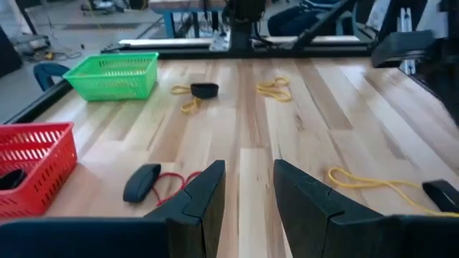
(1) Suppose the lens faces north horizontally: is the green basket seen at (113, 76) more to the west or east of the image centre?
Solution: west
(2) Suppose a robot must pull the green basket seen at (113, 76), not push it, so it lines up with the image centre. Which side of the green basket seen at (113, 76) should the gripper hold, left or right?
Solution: right
